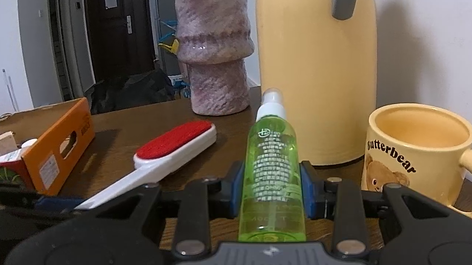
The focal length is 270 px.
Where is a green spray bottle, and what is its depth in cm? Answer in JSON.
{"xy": [272, 209], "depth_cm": 10.8}
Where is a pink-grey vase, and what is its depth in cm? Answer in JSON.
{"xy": [211, 0], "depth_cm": 39.4}
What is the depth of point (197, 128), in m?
0.34
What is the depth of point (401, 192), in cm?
8.4
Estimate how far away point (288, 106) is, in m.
0.29
